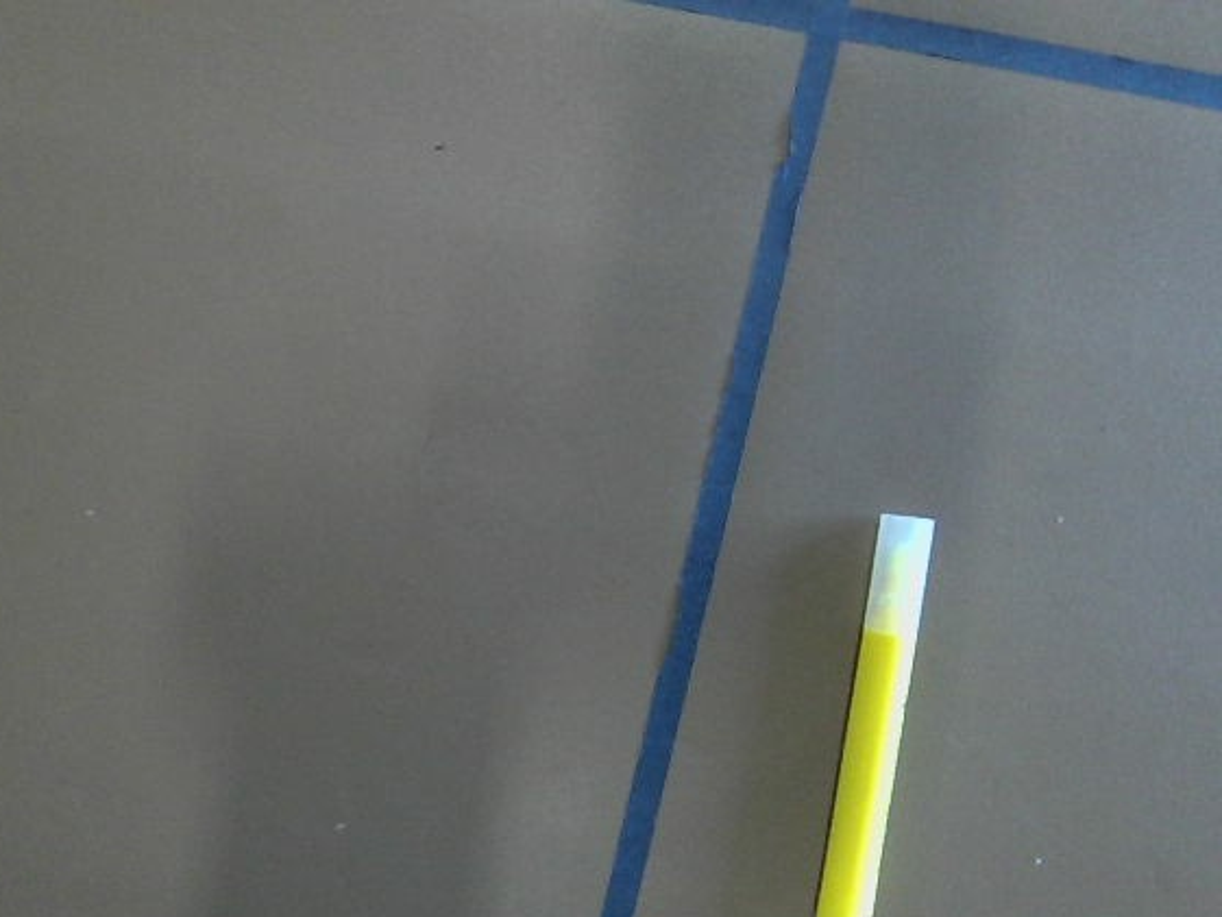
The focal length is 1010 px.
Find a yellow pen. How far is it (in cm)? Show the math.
Pixel: (905, 534)
Edges: (845, 729), (899, 738)
Span in the image = sqrt((899 - 845)^2 + (738 - 729)^2) = 55 px
Physical span: about 1.6 cm
Depth = focal length * physical span / span in the image = 1010 * 1.6 / 55 = 29.4 cm
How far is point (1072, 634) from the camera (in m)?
0.306
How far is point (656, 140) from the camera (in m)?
0.312
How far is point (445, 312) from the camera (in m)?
0.319
